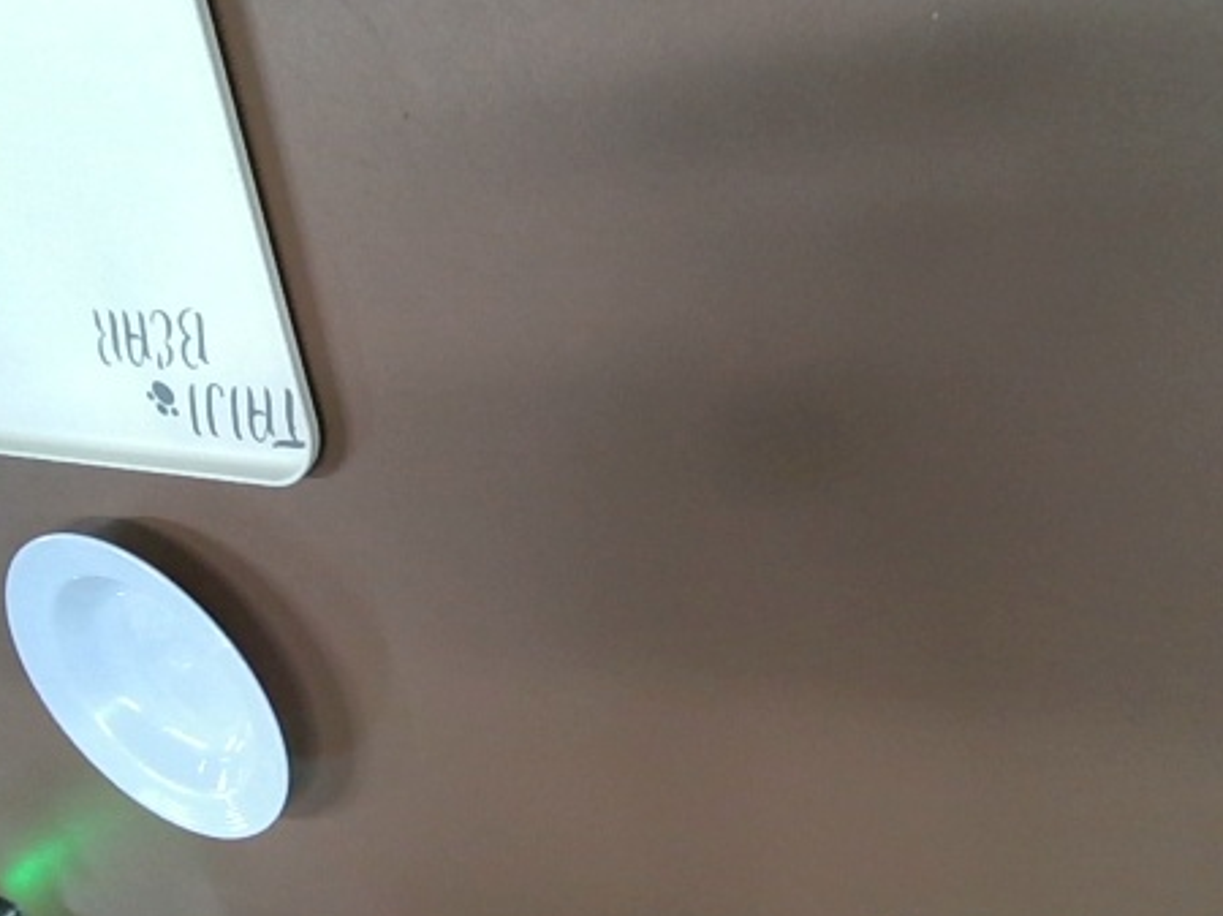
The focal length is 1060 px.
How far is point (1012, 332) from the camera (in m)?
0.340
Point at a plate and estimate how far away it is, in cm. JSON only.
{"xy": [142, 680], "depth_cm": 66.4}
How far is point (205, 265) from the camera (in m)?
0.480
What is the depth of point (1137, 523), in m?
0.351
